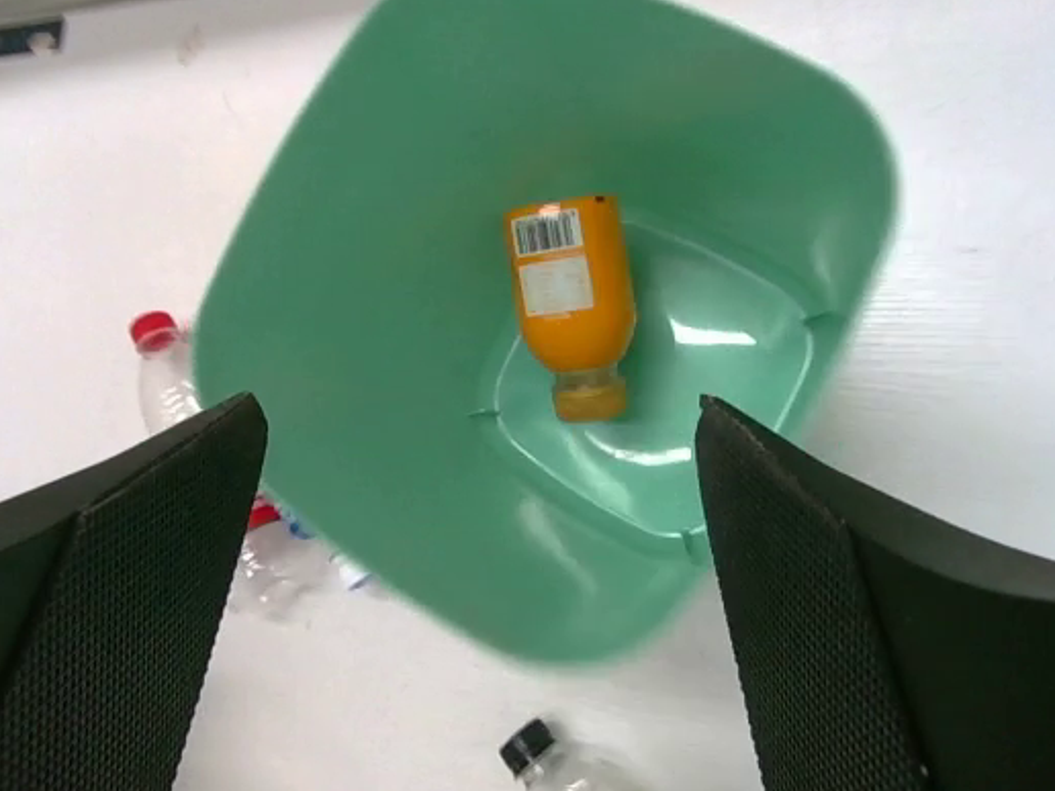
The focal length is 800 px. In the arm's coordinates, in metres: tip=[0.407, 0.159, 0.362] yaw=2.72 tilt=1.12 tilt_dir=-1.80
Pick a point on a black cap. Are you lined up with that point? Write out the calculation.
Black cap: pixel (532, 740)
Going straight down, the gripper lands at: (713, 465)
Offset right in the picture: about -0.100 m
Offset up in the picture: about -0.154 m
Picture right, in the arm's axes = (cos(yaw), sin(yaw)) = (cos(2.72), sin(2.72)) = (-0.912, 0.409)
Picture up, in the arm's axes = (-sin(yaw), cos(yaw)) = (-0.409, -0.912)
Move = offset right * picture right + offset up * picture up = -0.100 * (-0.912, 0.409) + (-0.154) * (-0.409, -0.912) = (0.154, 0.100) m
New position = tip + move = (0.407, 0.159) + (0.154, 0.100) = (0.561, 0.259) m
Length of the move = sqrt(0.154^2 + 0.100^2) = 0.184 m
Lined up (within 0.02 m)? 0.184 >= 0.02, so no
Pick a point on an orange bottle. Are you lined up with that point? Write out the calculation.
Orange bottle: pixel (563, 244)
Going straight down, the gripper lands at: (713, 465)
Offset right in the picture: about -0.063 m
Offset up in the picture: about 0.113 m
Picture right, in the arm's axes = (cos(yaw), sin(yaw)) = (cos(2.72), sin(2.72)) = (-0.912, 0.409)
Picture up, in the arm's axes = (-sin(yaw), cos(yaw)) = (-0.409, -0.912)
Move = offset right * picture right + offset up * picture up = -0.063 * (-0.912, 0.409) + 0.113 * (-0.409, -0.912) = (0.011, -0.129) m
New position = tip + move = (0.407, 0.159) + (0.011, -0.129) = (0.418, 0.030) m
Length of the move = sqrt(0.011^2 + (-0.129)^2) = 0.129 m
Lined up (within 0.02 m)? 0.129 >= 0.02, so no
